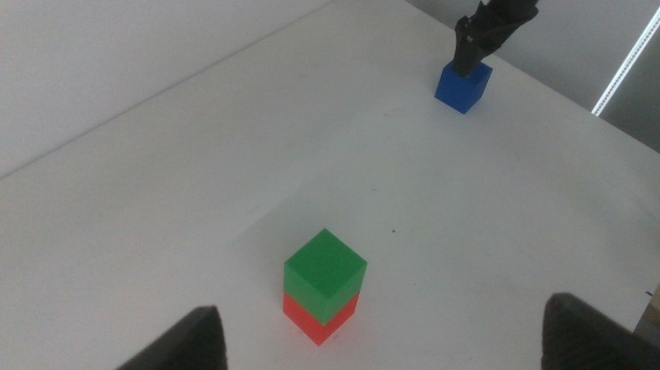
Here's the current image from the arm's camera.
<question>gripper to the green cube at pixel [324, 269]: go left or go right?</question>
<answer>left</answer>
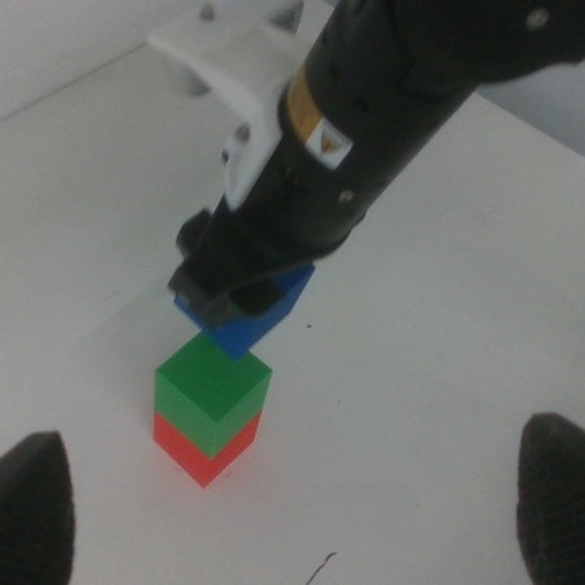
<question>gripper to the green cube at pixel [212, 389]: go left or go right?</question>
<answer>left</answer>
